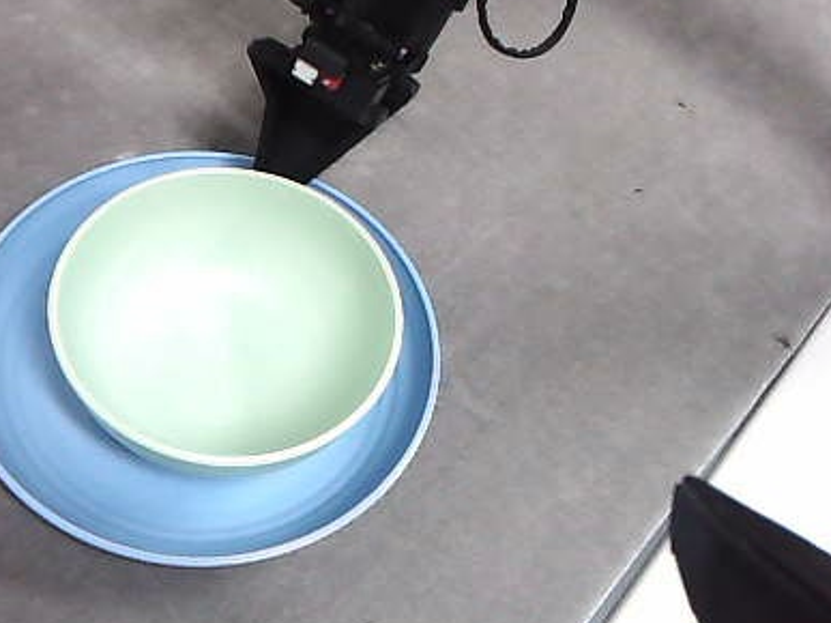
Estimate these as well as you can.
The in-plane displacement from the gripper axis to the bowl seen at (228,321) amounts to 0.04 m left and 0.10 m down.
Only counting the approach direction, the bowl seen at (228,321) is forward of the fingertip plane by 0.30 m.
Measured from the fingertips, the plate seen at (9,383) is 0.31 m away.
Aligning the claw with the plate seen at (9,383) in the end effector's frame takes 0.13 m left and 0.11 m down.
